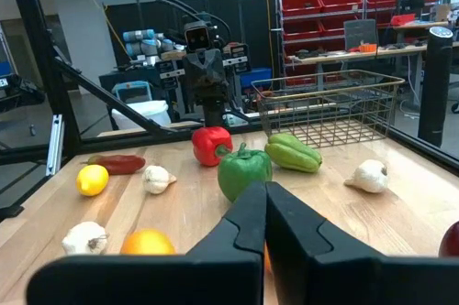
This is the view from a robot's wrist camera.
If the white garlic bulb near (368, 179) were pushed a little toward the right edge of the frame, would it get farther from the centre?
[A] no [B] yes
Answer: B
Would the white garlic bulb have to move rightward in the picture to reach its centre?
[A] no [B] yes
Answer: A
